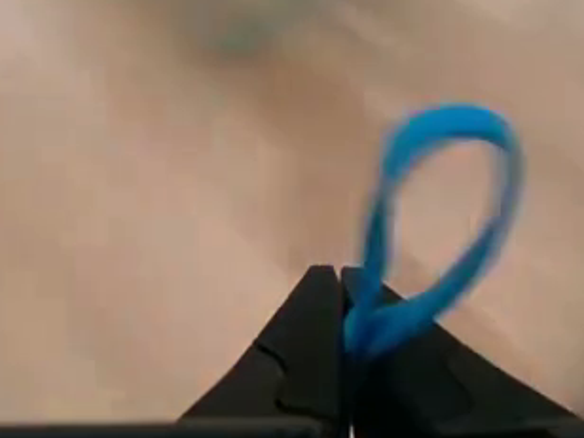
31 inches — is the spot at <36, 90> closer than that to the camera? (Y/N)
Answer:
Y
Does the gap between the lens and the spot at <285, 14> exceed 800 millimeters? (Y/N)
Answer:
N
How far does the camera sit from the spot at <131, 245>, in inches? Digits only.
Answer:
12.1
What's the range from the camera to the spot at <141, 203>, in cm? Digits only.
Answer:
31.7
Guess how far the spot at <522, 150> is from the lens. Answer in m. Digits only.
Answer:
0.319
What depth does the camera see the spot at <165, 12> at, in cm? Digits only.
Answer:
37.5
